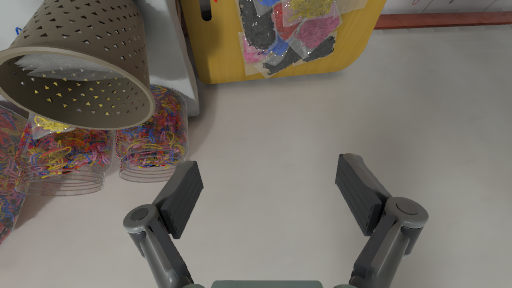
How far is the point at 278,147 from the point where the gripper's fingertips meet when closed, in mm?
300

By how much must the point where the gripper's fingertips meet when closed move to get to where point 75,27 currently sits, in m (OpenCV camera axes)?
(-0.146, -0.108, 0.010)

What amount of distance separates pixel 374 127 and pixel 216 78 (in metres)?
0.42

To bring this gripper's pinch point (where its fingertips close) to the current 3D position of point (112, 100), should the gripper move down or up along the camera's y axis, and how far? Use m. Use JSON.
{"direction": "up", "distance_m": 0.071}

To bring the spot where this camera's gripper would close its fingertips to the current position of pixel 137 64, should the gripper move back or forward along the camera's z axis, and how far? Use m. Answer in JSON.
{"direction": "forward", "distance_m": 0.040}

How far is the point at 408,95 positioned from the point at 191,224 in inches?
25.75

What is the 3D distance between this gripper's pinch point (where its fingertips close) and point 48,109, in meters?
0.22

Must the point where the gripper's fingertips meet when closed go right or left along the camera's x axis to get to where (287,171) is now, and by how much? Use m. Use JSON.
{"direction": "right", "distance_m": 0.060}

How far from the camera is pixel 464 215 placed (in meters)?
0.41

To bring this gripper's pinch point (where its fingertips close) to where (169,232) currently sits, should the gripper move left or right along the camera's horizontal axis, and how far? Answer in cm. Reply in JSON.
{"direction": "left", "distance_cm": 5.7}

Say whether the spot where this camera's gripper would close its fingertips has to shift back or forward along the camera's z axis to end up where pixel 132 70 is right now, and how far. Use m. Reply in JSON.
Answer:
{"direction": "forward", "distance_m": 0.029}

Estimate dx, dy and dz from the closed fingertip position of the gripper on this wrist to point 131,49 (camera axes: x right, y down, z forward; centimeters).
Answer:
(-12.2, -10.6, 3.9)

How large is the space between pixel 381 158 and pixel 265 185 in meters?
0.29

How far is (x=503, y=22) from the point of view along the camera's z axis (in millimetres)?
746

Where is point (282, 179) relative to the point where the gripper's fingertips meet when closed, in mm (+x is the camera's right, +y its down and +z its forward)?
(48, 56, 266)

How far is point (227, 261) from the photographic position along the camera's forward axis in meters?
0.33

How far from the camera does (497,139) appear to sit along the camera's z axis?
0.50m

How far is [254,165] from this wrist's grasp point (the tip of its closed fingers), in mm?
274

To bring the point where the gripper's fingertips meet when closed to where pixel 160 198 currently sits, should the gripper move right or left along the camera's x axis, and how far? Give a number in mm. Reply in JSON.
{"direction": "left", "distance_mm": 58}

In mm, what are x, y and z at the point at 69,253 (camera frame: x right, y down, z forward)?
(-308, 181, 312)
